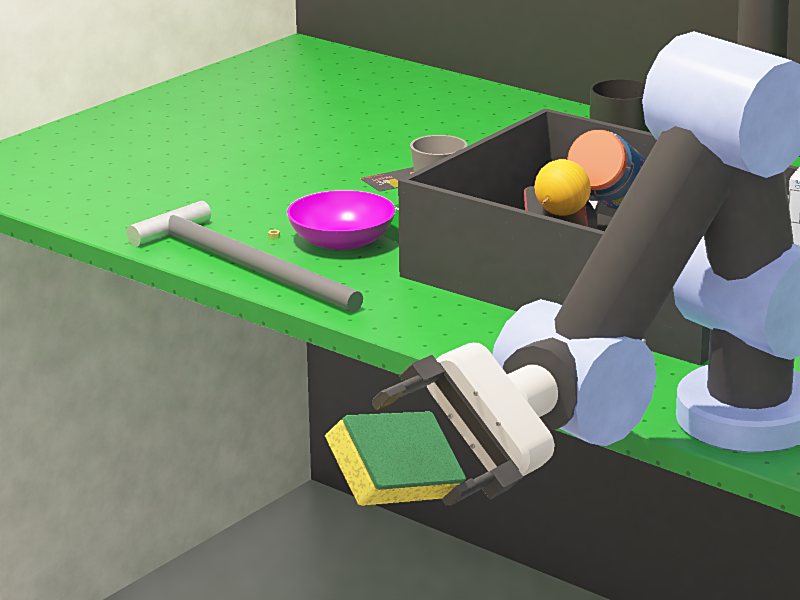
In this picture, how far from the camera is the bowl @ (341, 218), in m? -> 2.68
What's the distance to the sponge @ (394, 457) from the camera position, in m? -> 1.84
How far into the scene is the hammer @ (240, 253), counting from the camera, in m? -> 2.56
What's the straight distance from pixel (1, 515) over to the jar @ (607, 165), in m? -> 1.14
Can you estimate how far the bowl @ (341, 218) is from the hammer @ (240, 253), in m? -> 0.17
